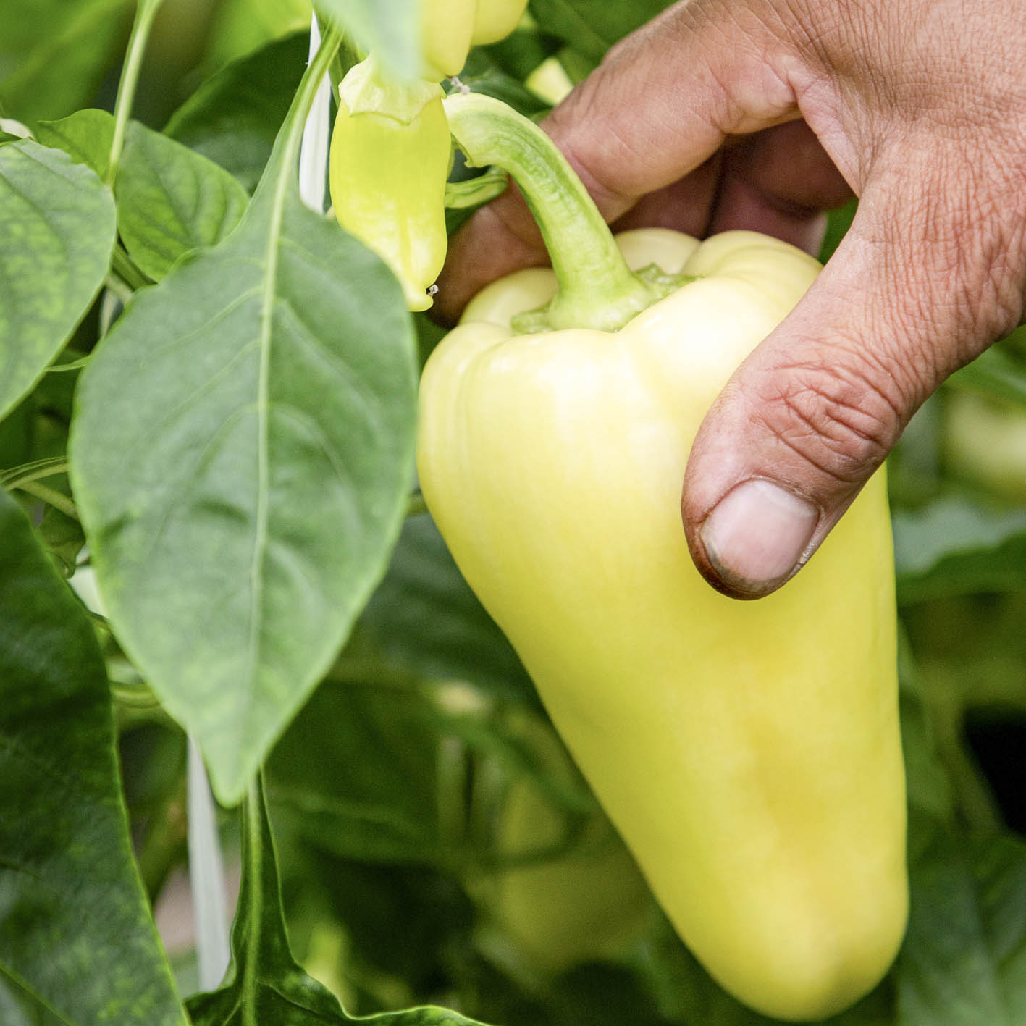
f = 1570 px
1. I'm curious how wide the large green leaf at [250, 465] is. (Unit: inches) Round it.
about 2 inches
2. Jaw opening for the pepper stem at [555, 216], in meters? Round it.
about 0.01 meters
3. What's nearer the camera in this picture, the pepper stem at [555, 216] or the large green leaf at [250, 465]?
the large green leaf
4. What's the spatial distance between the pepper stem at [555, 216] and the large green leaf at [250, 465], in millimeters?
about 85 millimeters
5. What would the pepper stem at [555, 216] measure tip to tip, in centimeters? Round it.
about 5 centimeters
